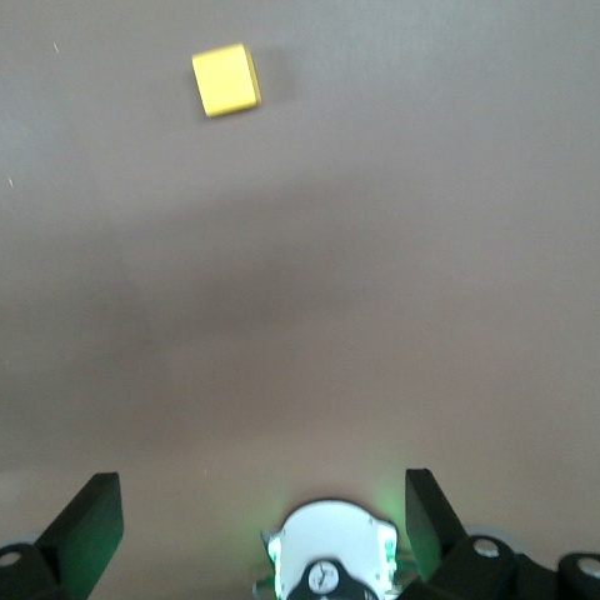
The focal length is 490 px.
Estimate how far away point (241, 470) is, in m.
0.675
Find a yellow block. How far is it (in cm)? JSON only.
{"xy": [224, 69], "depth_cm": 44.3}
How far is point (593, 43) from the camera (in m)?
0.453
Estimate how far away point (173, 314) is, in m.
0.588
